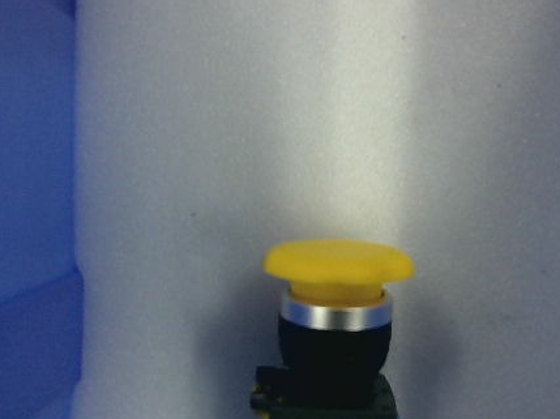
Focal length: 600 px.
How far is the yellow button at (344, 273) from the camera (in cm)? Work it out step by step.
Physical size: about 3.8 cm
Endpoints: (268, 273), (411, 273)
Apparent size = 411 - 268 = 143 px
Distance from the camera = focal length * physical size / apparent size = 600 * 3.8 / 143 = 15.9 cm
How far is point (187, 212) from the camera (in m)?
0.176
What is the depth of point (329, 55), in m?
0.173
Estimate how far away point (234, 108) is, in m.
0.174
